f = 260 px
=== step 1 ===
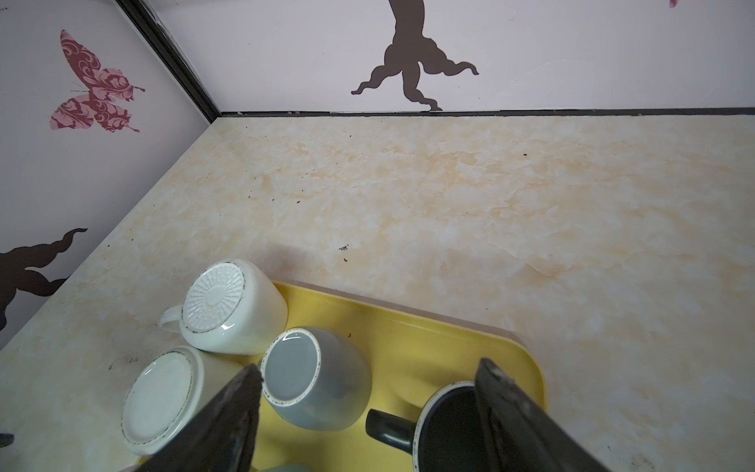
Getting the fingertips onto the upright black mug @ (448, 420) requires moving 5 centimetres right, 9 centimetres down and 4 centimetres forward.
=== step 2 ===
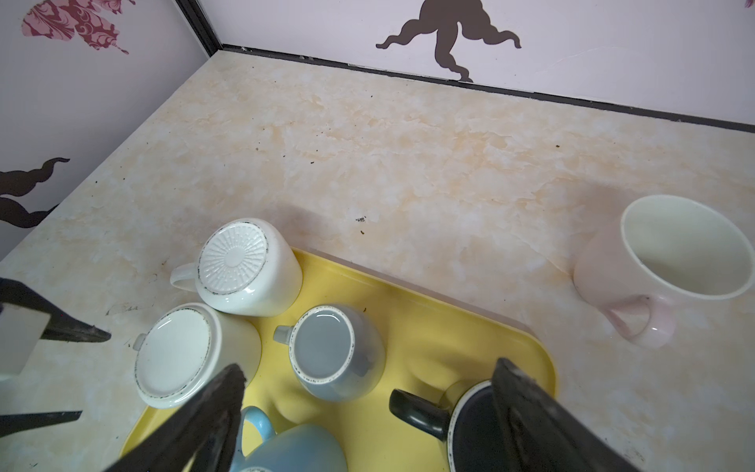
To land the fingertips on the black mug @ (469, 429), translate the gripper 6 centimetres right, 10 centimetres down and 4 centimetres forward.
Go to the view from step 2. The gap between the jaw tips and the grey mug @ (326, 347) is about 12 centimetres.
